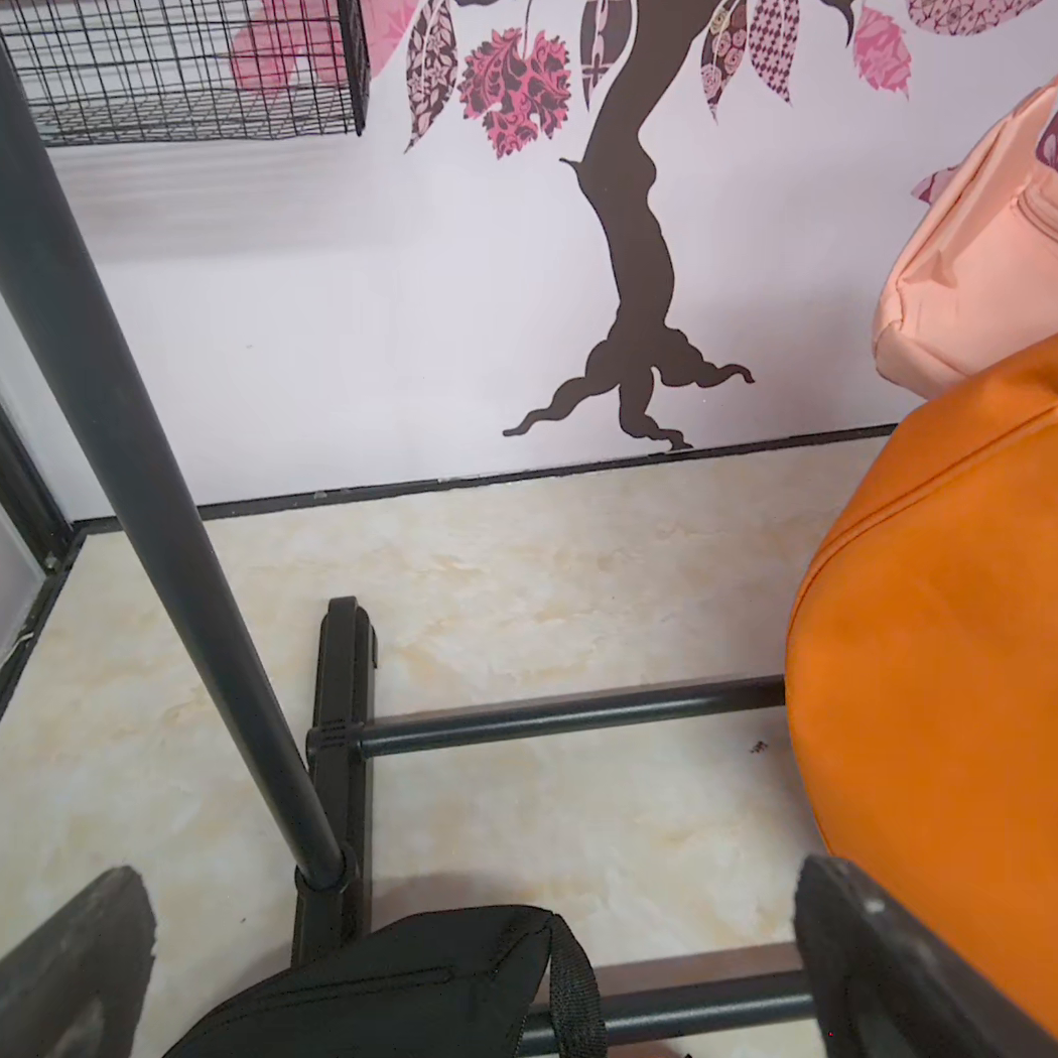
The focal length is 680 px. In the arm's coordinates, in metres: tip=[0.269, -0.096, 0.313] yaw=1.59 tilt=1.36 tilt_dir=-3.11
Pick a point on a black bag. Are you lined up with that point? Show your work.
Black bag: at (357, 1028)
Where the gripper would land, going straight down: below the image
Error right in the image ≈ -0.064 m
Error up in the image ≈ 0.060 m
Image right, in the arm's axes = (cos(yaw), sin(yaw)) = (cos(1.59), sin(1.59)) = (-0.019, 1.000)
Image up, in the arm's axes = (-sin(yaw), cos(yaw)) = (-1.000, -0.019)
Move = error right · image right + error up · image up = -0.064 · (-0.019, 1.000) + 0.060 · (-1.000, -0.019) = (-0.059, -0.065) m
Target = tip + move = (0.269, -0.096) + (-0.059, -0.065) = (0.210, -0.161) m
Distance to move = √((-0.059)² + (-0.065)²) = 0.088 m
Lined up (within 0.02 m)? 0.088 ≥ 0.02, so no
